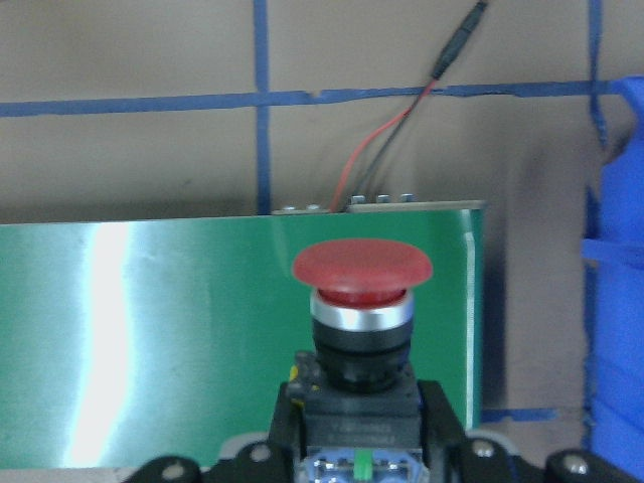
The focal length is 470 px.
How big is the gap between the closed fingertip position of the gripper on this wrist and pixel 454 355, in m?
0.134

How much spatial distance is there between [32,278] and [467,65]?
1.037ft

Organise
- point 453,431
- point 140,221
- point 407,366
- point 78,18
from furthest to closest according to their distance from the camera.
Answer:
1. point 78,18
2. point 140,221
3. point 407,366
4. point 453,431

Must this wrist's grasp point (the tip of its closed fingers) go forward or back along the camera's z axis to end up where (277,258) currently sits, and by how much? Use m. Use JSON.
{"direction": "forward", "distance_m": 0.114}

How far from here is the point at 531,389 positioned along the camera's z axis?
34.8 cm

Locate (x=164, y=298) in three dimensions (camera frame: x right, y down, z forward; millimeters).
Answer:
(-95, 34, 277)

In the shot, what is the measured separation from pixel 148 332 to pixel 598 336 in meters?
0.309

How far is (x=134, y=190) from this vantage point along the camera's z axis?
13.48 inches

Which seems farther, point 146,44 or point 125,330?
point 146,44

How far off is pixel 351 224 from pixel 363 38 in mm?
148

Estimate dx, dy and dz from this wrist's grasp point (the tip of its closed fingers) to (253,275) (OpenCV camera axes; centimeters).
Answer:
(-5.3, -3.8, 11.5)

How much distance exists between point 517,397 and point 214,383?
22.3 centimetres

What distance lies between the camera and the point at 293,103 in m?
0.336

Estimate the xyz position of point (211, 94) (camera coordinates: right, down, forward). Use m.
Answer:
(-0.081, -0.106, 0.337)

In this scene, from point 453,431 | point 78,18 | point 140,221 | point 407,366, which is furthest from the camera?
point 78,18

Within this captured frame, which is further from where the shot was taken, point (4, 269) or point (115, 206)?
point (115, 206)

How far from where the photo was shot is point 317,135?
1.108 ft

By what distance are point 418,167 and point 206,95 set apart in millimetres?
161

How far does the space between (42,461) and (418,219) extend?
27.0 cm

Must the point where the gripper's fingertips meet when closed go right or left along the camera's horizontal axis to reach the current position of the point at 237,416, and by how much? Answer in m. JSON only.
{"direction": "left", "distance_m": 0.063}

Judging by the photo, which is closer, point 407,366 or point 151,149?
point 407,366

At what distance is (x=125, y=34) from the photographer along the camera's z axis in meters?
0.334

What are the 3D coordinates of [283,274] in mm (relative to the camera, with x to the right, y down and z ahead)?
(-24, 19, 275)

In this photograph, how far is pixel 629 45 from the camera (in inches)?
12.92

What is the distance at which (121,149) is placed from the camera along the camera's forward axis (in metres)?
0.341

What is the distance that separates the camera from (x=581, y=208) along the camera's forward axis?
0.337m

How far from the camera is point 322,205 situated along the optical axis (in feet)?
1.121
